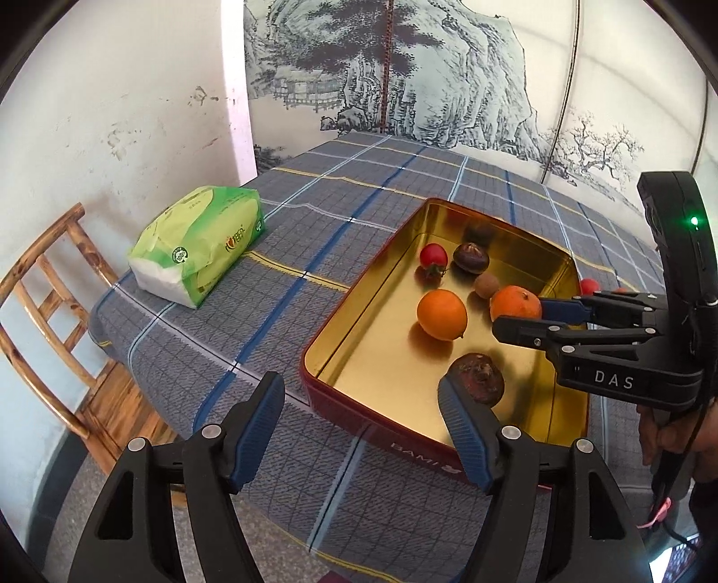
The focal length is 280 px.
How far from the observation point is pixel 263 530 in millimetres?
447

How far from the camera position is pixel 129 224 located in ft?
1.95

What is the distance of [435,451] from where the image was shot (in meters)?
0.12

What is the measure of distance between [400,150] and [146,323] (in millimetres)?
577

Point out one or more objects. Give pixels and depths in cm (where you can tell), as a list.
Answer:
- checked tablecloth [287,269]: 25.9 cm
- green tissue pack [198,245]: 20.9 cm
- wooden chair [112,403]

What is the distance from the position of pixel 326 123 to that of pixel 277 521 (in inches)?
36.30

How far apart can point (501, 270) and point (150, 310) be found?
1.210ft

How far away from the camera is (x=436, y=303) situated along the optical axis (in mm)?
194

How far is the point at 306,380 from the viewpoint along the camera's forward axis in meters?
0.14

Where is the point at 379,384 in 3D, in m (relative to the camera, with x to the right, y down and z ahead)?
(0.014, 0.057, 0.186)

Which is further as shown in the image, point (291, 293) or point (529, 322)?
point (291, 293)

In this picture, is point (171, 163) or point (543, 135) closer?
point (543, 135)

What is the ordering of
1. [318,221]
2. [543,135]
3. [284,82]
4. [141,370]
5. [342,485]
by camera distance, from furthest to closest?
[284,82] > [543,135] > [318,221] > [141,370] > [342,485]

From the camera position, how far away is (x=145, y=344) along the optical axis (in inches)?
7.38

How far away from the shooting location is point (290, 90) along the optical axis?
2.166 ft

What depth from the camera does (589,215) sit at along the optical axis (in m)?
0.45

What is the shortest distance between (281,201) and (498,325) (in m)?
0.31

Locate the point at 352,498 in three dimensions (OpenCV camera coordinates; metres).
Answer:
(-0.004, 0.115, 0.133)
